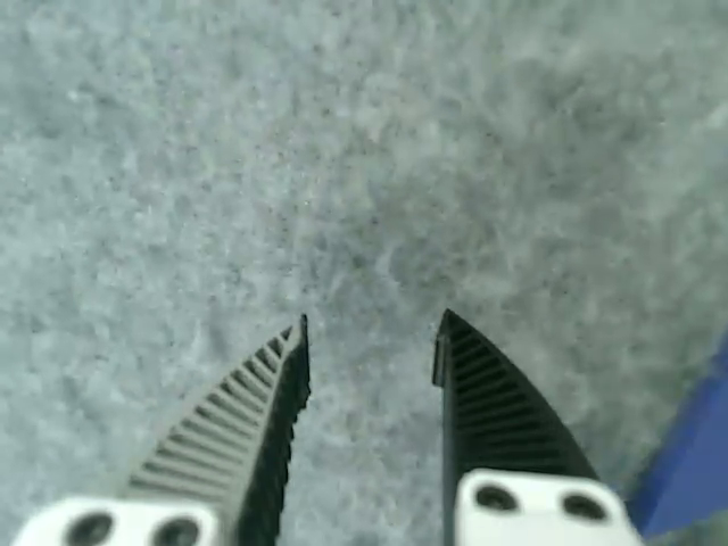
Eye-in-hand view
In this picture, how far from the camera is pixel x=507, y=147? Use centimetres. about 12.5cm
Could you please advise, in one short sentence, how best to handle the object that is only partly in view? Move the camera to the right to see the whole object before trying to grasp it.
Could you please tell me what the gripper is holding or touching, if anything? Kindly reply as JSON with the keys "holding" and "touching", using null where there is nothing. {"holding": null, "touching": null}
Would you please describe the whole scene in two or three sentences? Two dark, ribbed gripper fingers with white mounts reach in from the bottom of the view, over a mottled grey surface. A blurry, solid blue object is partly visible at the lower right edge. The rest of the surface looks clear.
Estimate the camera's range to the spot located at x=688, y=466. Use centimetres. about 13.5cm
